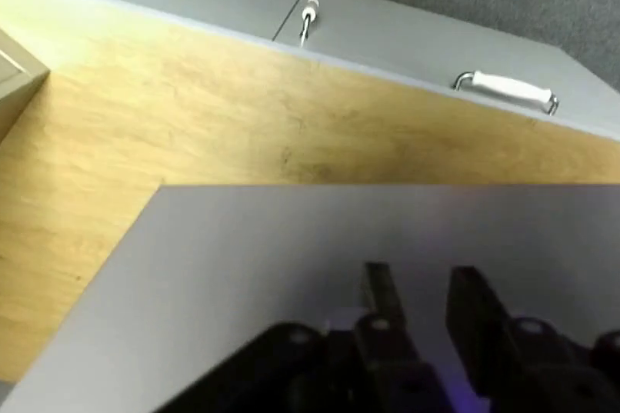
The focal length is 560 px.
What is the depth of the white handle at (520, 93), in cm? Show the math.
Physical size: about 13.8 cm
Endpoints: (458, 77), (558, 103)
Size in pixels = sqrt((558 - 458)^2 + (103 - 77)^2) = 103 px
Distance = focal length * physical size / size in pixels = 560 * 13.8 / 103 = 75.0 cm
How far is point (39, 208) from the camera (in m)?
0.75
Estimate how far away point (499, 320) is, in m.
0.13
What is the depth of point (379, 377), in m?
0.10
